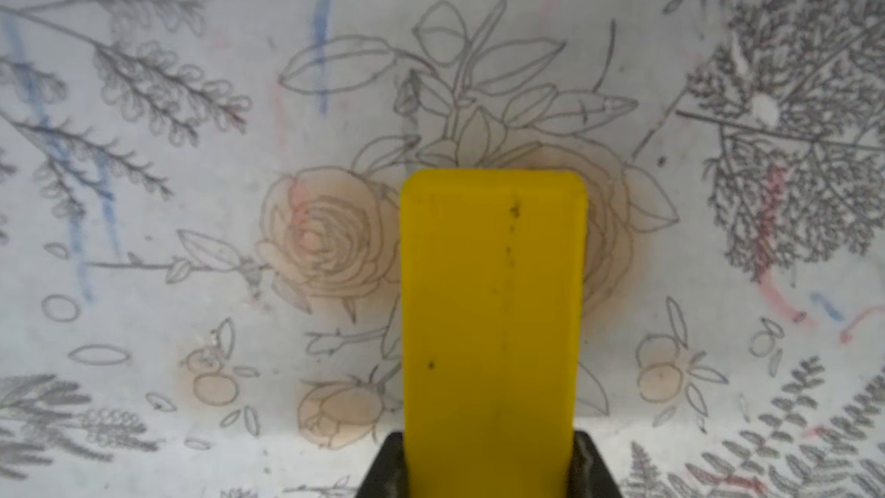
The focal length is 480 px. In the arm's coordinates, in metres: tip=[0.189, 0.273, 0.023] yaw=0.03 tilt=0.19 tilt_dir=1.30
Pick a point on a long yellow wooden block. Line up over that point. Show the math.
Long yellow wooden block: pixel (491, 227)
Spot straight below the gripper: (490, 458)
Error right in the image ≈ -0.002 m
Error up in the image ≈ 0.048 m
Image right, in the arm's axes = (cos(yaw), sin(yaw)) = (cos(0.03), sin(0.03)) = (1.000, 0.030)
Image up, in the arm's axes = (-sin(yaw), cos(yaw)) = (-0.030, 1.000)
Move = error right × image right + error up × image up = -0.002 × (1.000, 0.030) + 0.048 × (-0.030, 1.000) = (-0.003, 0.048) m
Target = tip + move = (0.189, 0.273) + (-0.003, 0.048) = (0.186, 0.321) m
Distance to move = √((-0.003)² + 0.048²) = 0.048 m
Lined up already (within 0.02 m)? 0.048 ≥ 0.02, so no
